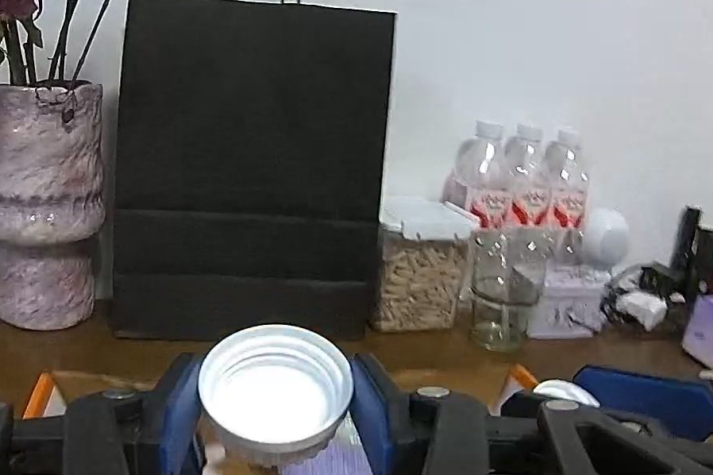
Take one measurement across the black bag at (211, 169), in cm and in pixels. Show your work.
Real span ≈ 25.7 cm
Edge pixels: (115, 163), (381, 181)
Span in pixels = √((381 − 115)² + (181 − 163)²) = 267 px
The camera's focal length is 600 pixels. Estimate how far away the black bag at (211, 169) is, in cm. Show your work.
Distance = focal length × real span / span in pixels = 600 × 25.7 / 267 = 57.8 cm
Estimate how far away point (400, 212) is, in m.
0.639
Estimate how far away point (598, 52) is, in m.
0.698
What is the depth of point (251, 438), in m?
0.130
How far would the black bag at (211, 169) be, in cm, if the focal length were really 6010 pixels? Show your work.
Distance = focal length × real span / span in pixels = 6010 × 25.7 / 267 = 578.5 cm
